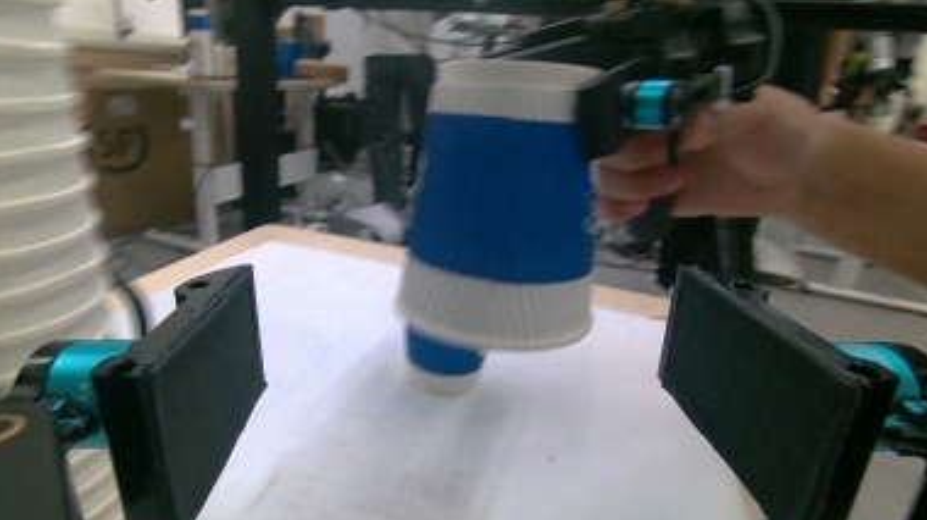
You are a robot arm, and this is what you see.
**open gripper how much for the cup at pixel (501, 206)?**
0.066 m.

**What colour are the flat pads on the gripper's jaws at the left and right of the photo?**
Black

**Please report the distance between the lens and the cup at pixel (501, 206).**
0.178 m.

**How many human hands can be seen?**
One

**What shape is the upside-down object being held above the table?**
It is a tapered cylinder that gets wider towards the bottom.

